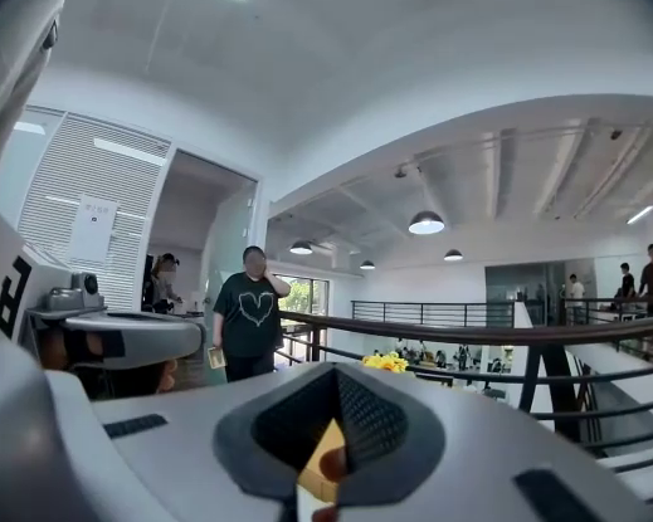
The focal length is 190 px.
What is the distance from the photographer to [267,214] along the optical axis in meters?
1.88

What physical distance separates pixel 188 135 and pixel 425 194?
404.0cm

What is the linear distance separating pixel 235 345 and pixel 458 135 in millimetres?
2032

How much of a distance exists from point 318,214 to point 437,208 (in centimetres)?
294.0

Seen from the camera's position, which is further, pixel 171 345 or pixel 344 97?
pixel 344 97

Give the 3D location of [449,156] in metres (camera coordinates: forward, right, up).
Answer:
(2.609, 2.047, 1.777)

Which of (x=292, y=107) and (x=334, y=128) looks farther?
(x=292, y=107)

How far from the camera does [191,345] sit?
122 millimetres

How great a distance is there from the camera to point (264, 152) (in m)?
1.86

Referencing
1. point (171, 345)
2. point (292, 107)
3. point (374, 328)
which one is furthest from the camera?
point (292, 107)

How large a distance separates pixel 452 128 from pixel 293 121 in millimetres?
1842

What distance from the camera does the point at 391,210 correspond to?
14.446 feet

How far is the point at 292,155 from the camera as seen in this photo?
74.85 inches

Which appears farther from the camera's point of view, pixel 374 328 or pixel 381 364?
pixel 374 328

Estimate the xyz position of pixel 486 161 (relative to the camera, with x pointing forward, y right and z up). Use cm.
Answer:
(250.3, 278.4, 178.8)

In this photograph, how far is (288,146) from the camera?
2032 millimetres

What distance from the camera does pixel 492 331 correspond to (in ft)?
2.00

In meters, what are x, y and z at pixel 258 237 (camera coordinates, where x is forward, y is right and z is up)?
(1.787, -0.662, 0.235)

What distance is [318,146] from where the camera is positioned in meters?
1.55

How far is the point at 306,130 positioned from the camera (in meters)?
1.83

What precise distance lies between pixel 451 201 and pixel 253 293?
454.6 cm

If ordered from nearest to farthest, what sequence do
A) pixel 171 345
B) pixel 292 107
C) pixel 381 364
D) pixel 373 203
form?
1. pixel 171 345
2. pixel 381 364
3. pixel 292 107
4. pixel 373 203

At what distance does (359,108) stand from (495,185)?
3481 mm
